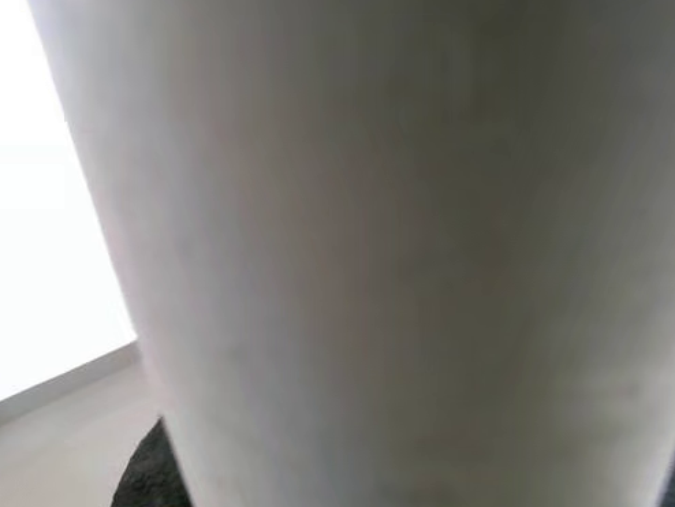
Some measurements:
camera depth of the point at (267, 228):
5 cm
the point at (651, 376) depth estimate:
5 cm
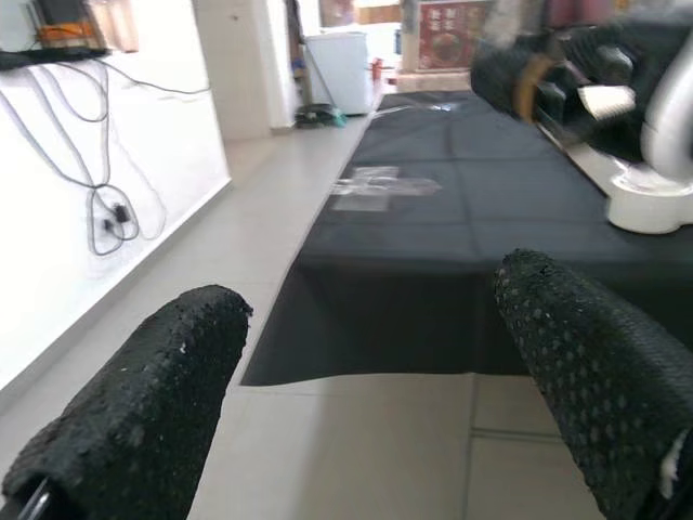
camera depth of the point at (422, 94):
90 cm
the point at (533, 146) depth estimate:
56 cm
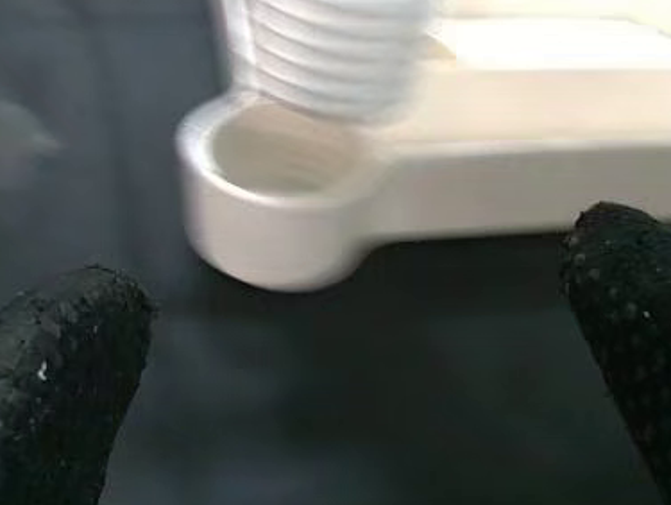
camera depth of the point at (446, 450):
18 cm
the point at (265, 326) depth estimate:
20 cm
